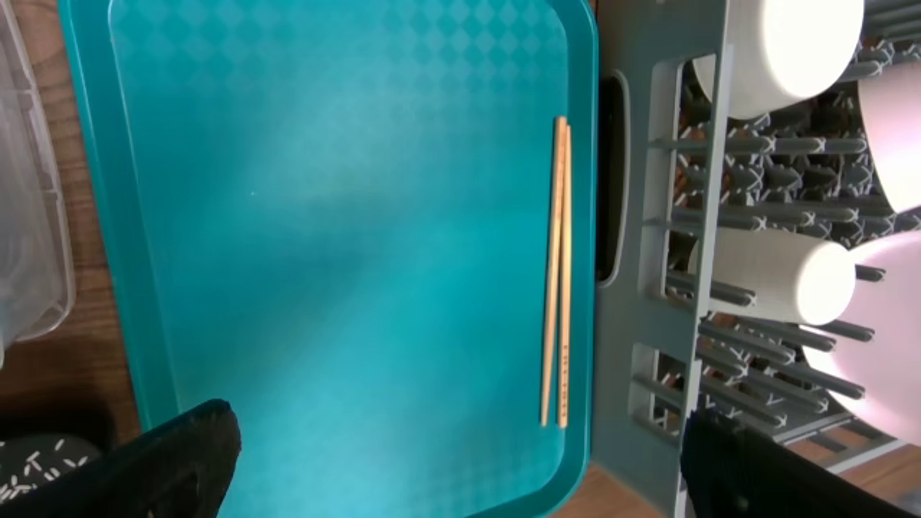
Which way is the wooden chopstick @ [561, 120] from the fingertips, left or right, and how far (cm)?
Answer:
right: 7.2cm
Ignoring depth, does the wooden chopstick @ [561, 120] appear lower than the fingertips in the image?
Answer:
no
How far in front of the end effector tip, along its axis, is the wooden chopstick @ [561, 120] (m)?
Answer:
0.274m
